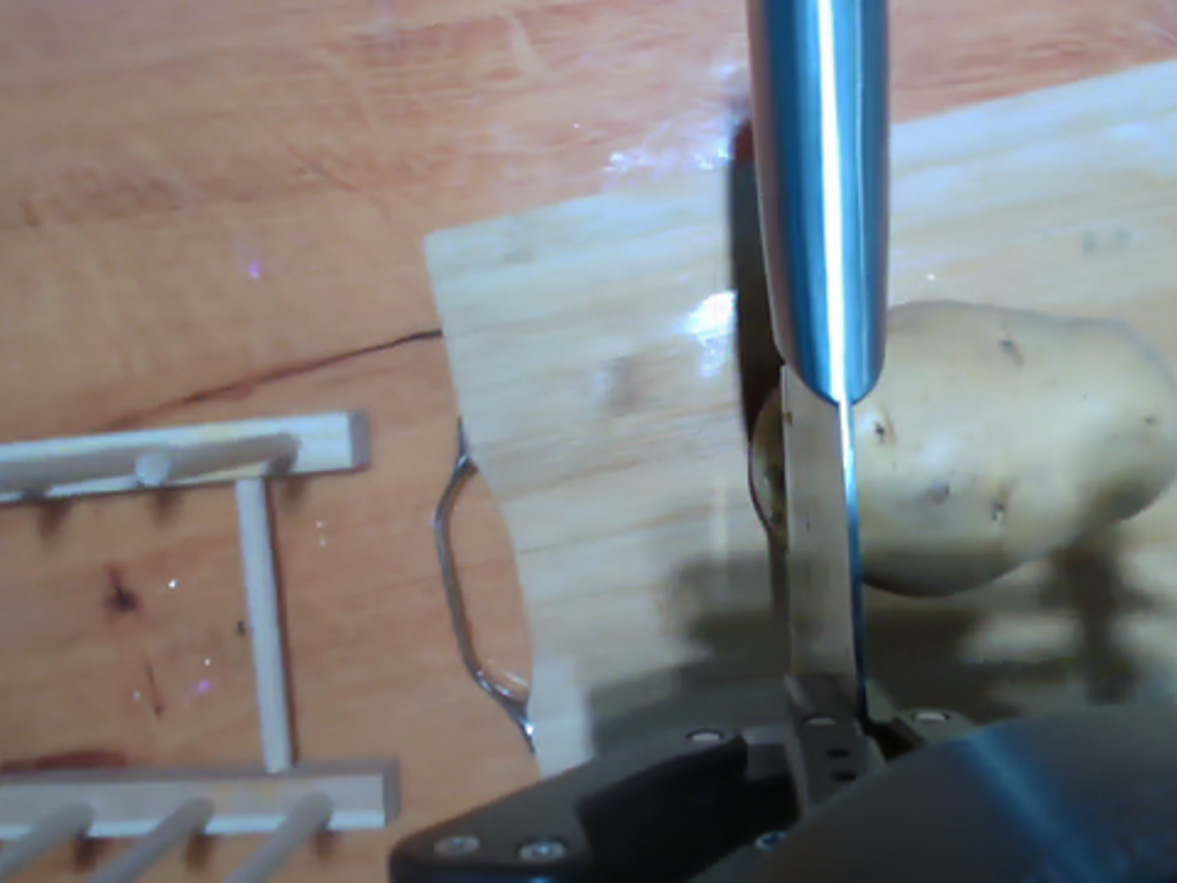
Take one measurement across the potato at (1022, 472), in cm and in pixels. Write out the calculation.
Real size ≈ 7.1 cm
Edge pixels: (1022, 312), (1022, 562)
Size in the image = 562 - 312 = 250 px
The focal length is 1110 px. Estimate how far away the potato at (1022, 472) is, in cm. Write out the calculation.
Depth = focal length * real size / size in the image = 1110 * 7.1 / 250 = 31.5 cm
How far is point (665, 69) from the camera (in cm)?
38.0
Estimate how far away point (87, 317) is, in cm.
39.6
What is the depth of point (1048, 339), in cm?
31.3
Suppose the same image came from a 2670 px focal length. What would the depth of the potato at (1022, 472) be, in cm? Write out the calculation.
Depth = focal length * real size / size in the image = 2670 * 7.1 / 250 = 75.8 cm
